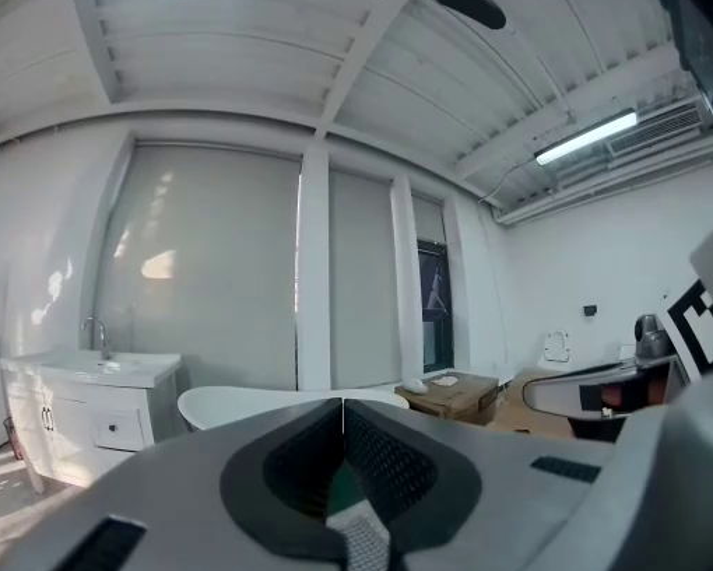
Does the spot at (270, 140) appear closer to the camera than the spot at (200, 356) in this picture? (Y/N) N
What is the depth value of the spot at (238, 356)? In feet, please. approximately 4.4 feet
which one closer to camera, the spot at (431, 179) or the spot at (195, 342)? the spot at (195, 342)
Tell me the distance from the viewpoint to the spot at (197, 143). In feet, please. approximately 4.5 feet
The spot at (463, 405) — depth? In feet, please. approximately 3.6 feet
